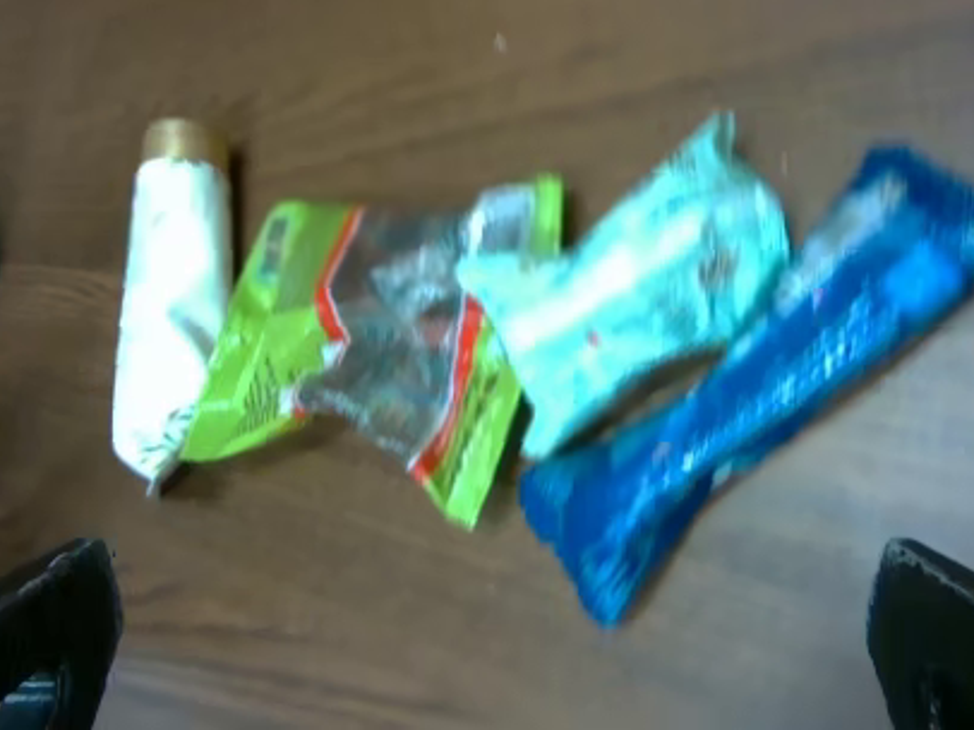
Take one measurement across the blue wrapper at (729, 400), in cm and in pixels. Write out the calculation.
Real size ≈ 17.9 cm
Opposite edges: (557, 553), (972, 186)
Size in pixels = √((972 - 557)² + (553 - 186)²) = 554 px
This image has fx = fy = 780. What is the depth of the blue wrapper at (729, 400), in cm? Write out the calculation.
Distance = focal length × real size / size in pixels = 780 × 17.9 / 554 = 25.2 cm
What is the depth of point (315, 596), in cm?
36.0
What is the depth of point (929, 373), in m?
0.25
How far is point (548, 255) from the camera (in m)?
0.29
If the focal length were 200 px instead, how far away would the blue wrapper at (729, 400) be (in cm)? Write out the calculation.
Distance = focal length × real size / size in pixels = 200 × 17.9 / 554 = 6.5 cm
